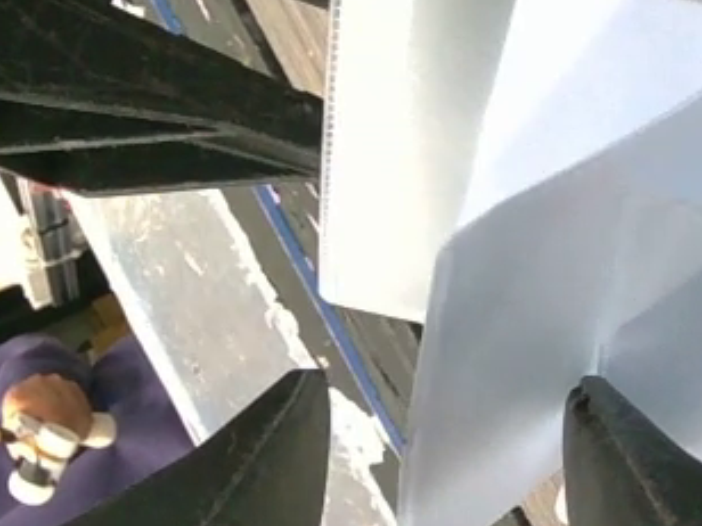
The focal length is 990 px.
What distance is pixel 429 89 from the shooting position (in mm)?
137

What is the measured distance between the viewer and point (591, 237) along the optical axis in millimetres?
116

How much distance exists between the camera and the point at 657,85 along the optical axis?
12.5 centimetres

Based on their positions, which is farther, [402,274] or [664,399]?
[402,274]

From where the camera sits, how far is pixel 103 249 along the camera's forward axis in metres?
0.781

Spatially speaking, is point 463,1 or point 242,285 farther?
point 242,285

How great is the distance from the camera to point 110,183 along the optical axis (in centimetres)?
19.0

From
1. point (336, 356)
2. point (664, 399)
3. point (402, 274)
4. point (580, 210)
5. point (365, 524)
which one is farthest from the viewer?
point (365, 524)

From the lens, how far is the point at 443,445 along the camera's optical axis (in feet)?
0.420

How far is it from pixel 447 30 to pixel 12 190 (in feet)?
3.252

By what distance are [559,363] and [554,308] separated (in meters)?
0.012

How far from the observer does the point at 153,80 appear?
146 millimetres

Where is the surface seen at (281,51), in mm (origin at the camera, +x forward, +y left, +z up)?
(296, 20, 63)

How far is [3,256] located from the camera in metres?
1.088

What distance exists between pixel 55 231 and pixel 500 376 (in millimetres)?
988

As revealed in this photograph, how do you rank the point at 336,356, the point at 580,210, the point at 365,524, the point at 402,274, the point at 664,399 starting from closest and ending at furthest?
the point at 580,210 < the point at 664,399 < the point at 402,274 < the point at 336,356 < the point at 365,524

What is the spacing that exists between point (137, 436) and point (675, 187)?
100.6 centimetres

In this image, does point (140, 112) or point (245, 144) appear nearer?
point (140, 112)

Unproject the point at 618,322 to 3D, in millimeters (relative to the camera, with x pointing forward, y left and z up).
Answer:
(127, -35, -8)

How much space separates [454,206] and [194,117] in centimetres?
4.1

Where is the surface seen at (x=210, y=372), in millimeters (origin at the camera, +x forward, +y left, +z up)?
(611, 83, -66)

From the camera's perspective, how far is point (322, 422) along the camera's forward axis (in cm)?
14.0
